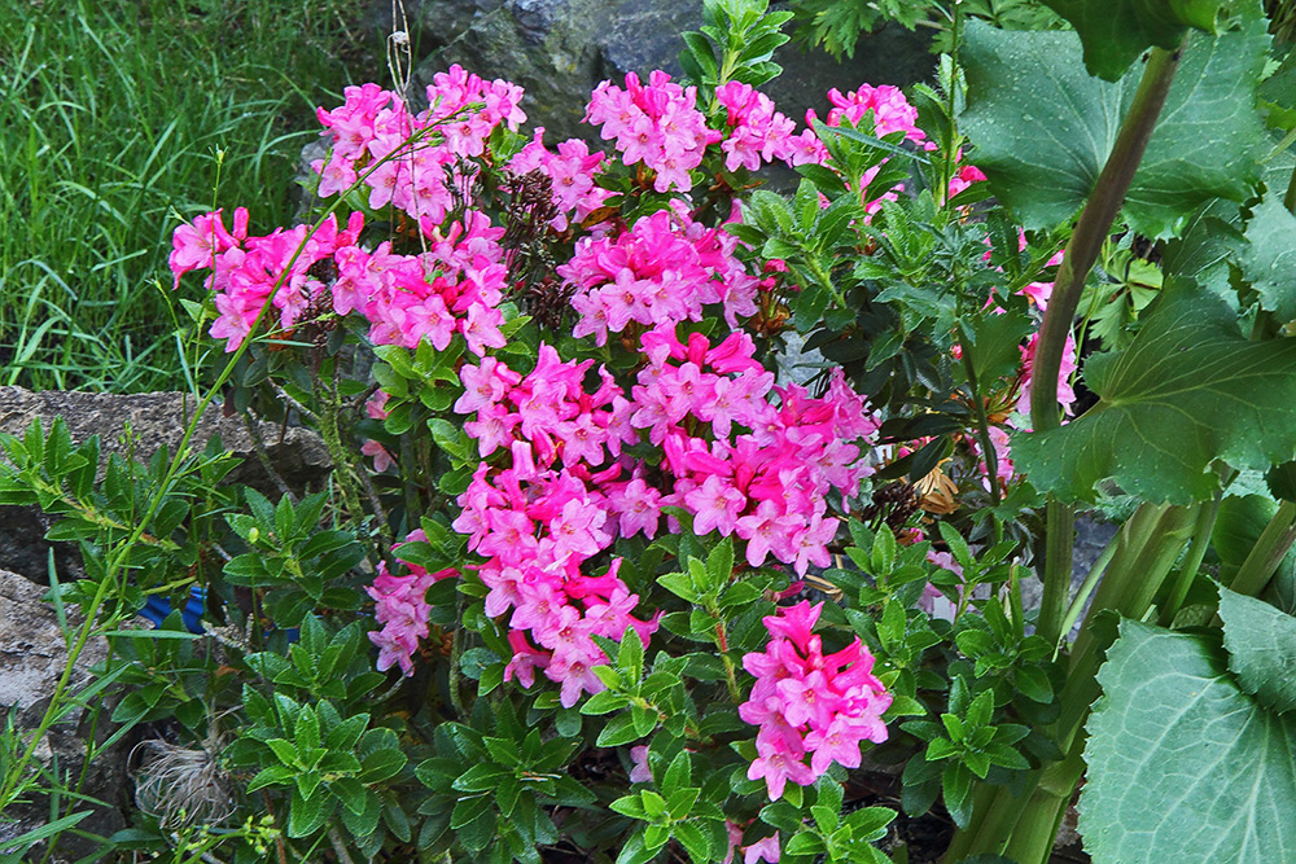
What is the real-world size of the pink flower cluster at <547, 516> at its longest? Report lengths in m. 0.177 m
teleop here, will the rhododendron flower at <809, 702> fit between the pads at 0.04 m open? No
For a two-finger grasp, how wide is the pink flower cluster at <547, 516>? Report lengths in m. 0.098 m
